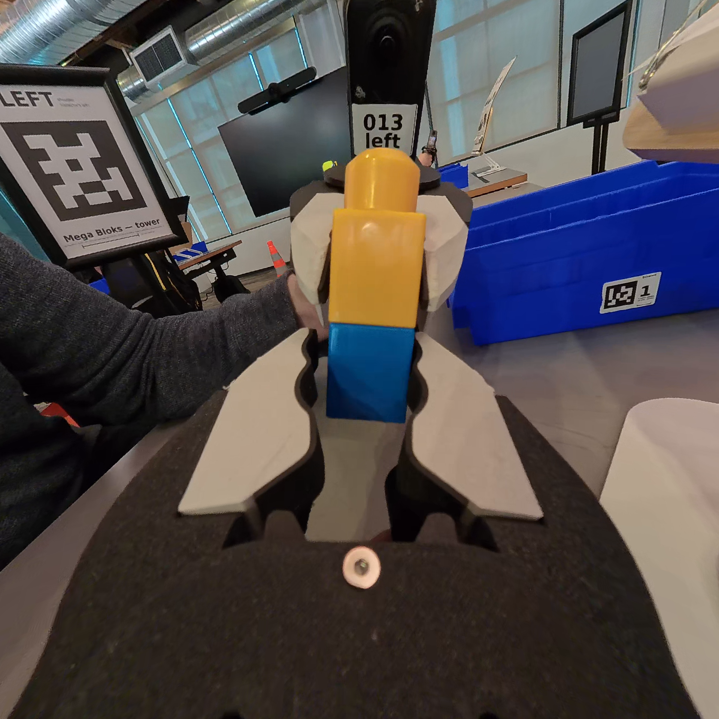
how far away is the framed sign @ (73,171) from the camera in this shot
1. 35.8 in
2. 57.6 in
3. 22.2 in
3
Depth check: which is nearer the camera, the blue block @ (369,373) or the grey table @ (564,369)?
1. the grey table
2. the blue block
2
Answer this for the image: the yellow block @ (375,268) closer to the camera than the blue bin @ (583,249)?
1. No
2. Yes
2
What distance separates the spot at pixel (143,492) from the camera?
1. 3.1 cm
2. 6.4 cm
2
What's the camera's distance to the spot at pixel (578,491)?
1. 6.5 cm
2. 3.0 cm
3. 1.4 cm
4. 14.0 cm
1
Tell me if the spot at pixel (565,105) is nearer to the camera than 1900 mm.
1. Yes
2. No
2
